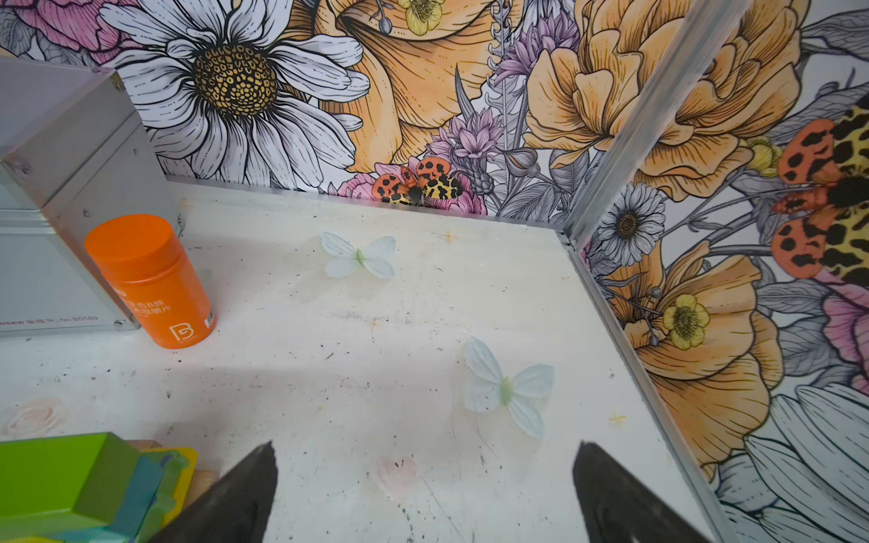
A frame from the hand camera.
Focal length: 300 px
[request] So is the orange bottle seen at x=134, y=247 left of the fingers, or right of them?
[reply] left
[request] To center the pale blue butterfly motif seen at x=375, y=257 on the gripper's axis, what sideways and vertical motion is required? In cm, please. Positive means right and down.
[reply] [-6.4, 6.6]
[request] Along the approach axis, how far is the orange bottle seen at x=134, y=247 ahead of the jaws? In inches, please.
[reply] 5.9
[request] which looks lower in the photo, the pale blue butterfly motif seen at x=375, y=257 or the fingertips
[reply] the fingertips
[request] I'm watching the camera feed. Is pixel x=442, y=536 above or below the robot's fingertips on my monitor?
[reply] below
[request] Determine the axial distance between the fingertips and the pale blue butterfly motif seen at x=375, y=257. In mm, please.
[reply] 329
